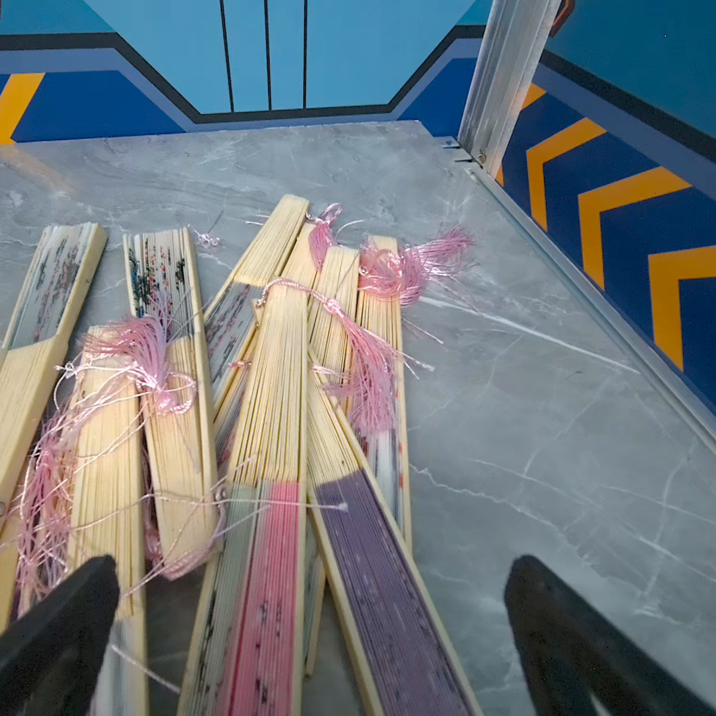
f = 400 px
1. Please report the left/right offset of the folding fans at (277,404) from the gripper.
1.7 centimeters to the left
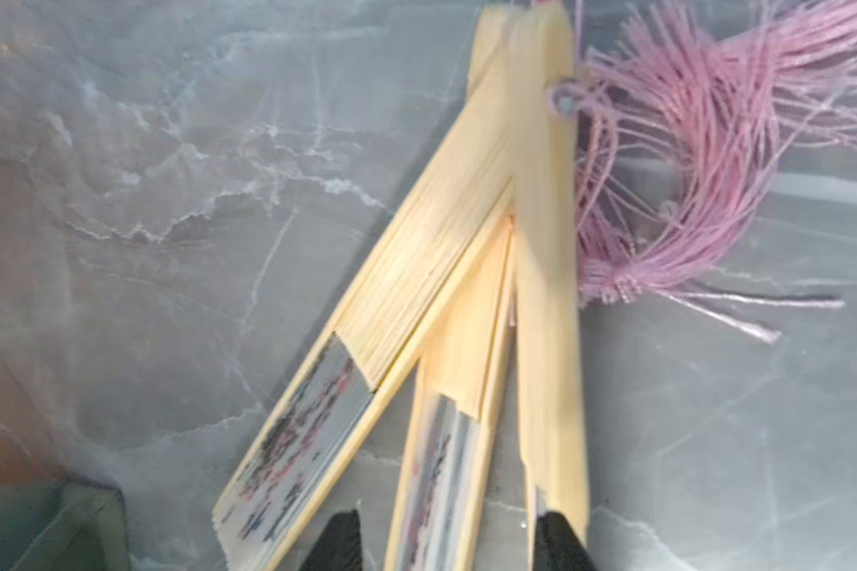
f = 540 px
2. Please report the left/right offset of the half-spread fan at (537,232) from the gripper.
2.1 centimeters to the right
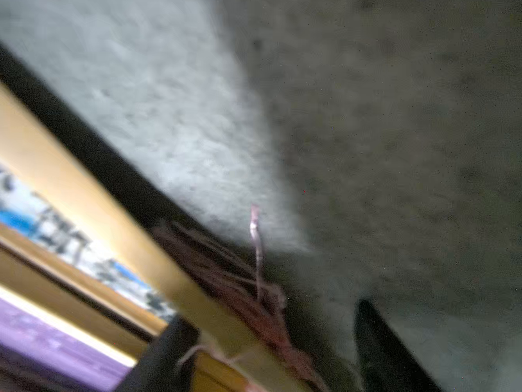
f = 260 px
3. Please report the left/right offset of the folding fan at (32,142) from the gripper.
5.2 centimeters to the left
